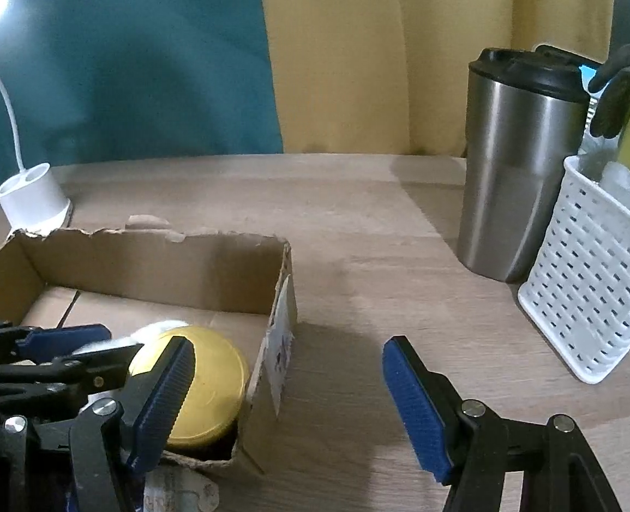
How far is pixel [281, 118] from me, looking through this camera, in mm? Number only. 396
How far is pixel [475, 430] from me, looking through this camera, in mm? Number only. 68
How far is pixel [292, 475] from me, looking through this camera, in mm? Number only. 151
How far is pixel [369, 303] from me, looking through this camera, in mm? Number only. 238
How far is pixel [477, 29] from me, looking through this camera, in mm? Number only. 300
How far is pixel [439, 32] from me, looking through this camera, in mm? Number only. 298
